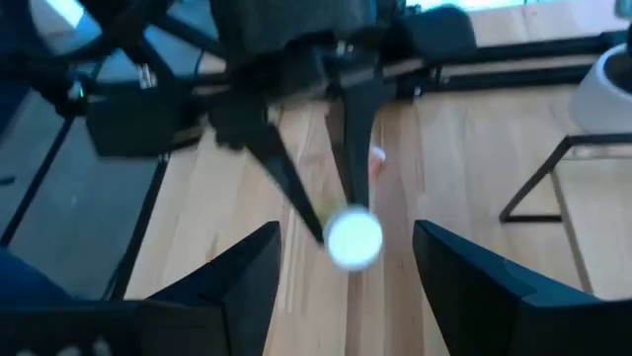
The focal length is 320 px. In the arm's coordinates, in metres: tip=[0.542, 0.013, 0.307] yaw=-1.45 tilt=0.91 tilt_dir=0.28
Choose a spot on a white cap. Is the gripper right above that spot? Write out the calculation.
White cap: pixel (350, 223)
Where the gripper would land: (382, 328)
Offset right in the picture ≈ -0.003 m
Offset up in the picture ≈ 0.015 m
Picture right, in the arm's axes = (cos(yaw), sin(yaw)) = (cos(-1.45), sin(-1.45)) = (0.121, -0.993)
Picture up, in the arm's axes = (-sin(yaw), cos(yaw)) = (0.993, 0.121)
Move = offset right × picture right + offset up × picture up = -0.003 × (0.121, -0.993) + 0.015 × (0.993, 0.121) = (0.015, 0.005) m
New position = tip + move = (0.542, 0.013) + (0.015, 0.005) = (0.557, 0.018) m
Length of the move = √(0.015² + 0.005²) = 0.016 m
Lined up (within 0.02 m)? 0.016 < 0.02, so yes
